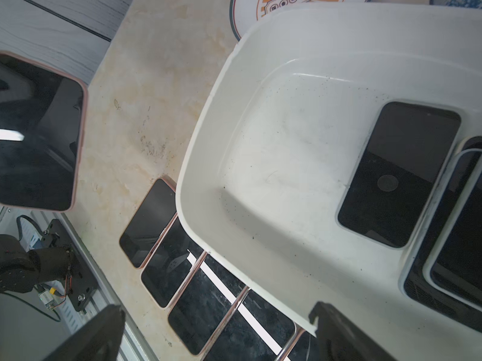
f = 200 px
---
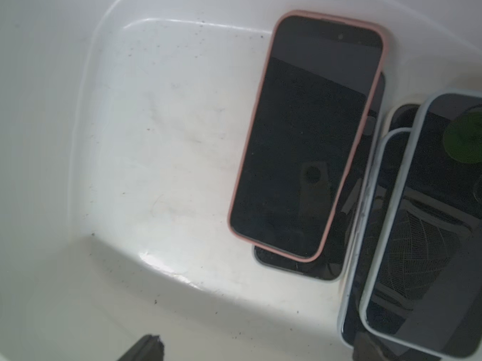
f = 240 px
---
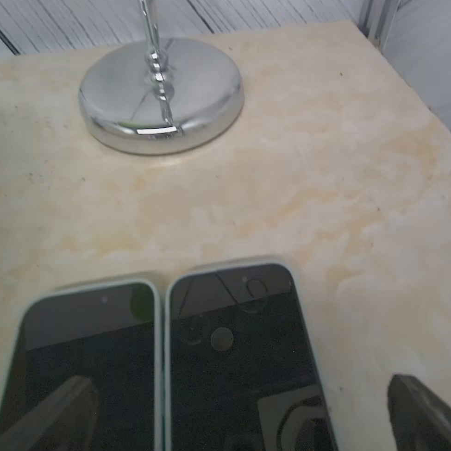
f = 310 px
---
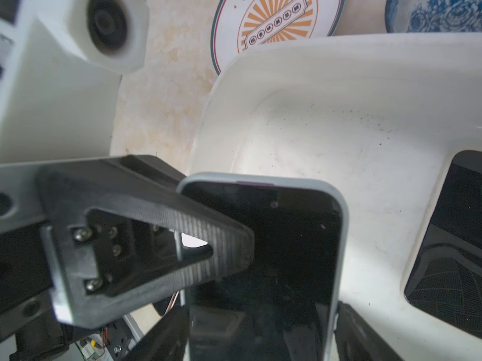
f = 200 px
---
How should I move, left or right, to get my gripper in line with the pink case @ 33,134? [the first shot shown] left
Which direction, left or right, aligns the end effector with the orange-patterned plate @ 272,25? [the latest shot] right
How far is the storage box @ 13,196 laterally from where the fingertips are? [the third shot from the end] left 16.8cm
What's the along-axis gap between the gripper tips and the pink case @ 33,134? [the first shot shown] 13.2cm
